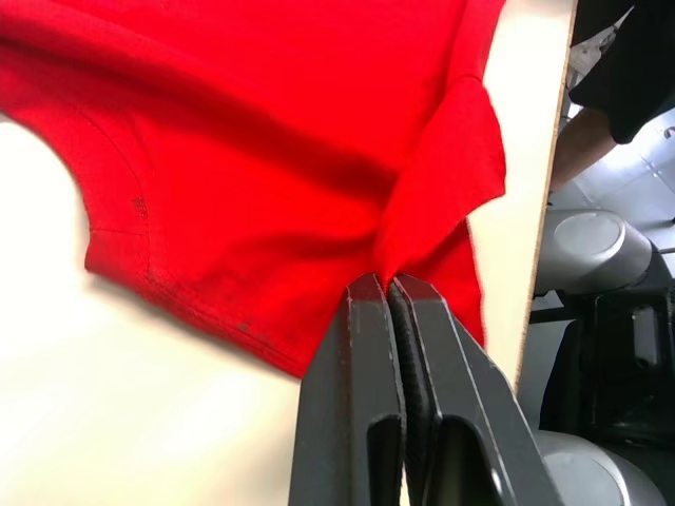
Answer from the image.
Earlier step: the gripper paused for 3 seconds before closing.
please estimate depth for the surface at (476,446)
In cm, please. Leave out the unit. Answer: 5.5
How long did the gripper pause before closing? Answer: It paused for 3 seconds.
Which is farther away in this picture, the surface at (250,66) or the surface at (275,237)? Answer: surface at (250,66)
What's nearer the camera in this picture, the surface at (262,187) or the surface at (652,362)? Answer: surface at (262,187)
Which one is more in the foreground, the surface at (575,267) or the pinched red cloth seen at (421,212)? Answer: pinched red cloth seen at (421,212)
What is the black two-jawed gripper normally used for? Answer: It is used for gripping and moving things.
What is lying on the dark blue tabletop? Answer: The tabletop is pale cream, not dark blue.
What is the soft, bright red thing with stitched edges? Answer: It is a piece of fabric that looks like part of a garment.
